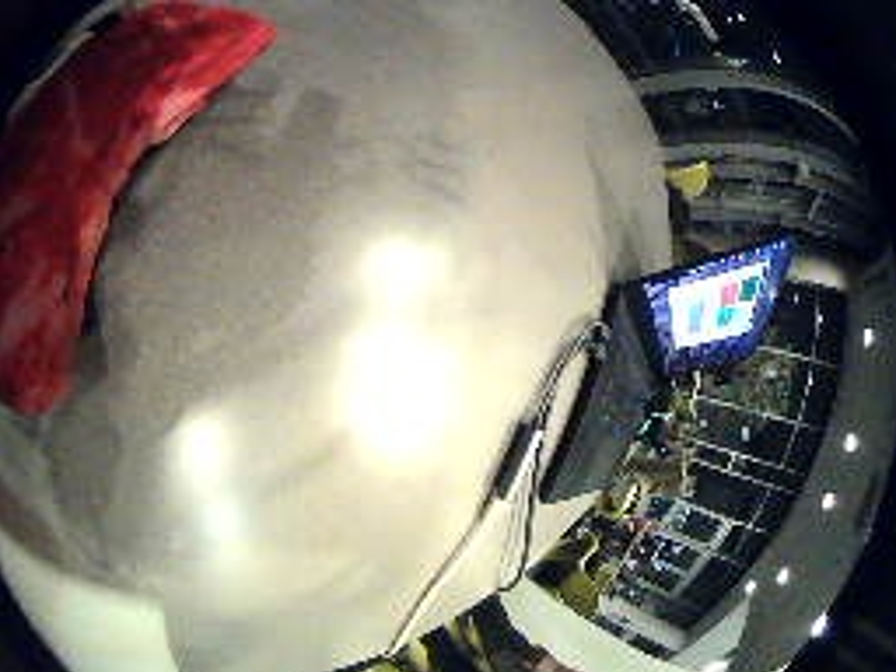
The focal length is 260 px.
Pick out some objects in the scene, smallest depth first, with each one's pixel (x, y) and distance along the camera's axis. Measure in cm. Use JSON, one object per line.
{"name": "black cable", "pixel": [540, 421], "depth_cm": 19.8}
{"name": "yellow chair", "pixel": [575, 551], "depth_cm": 181.8}
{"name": "yellow chair", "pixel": [621, 498], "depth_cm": 206.3}

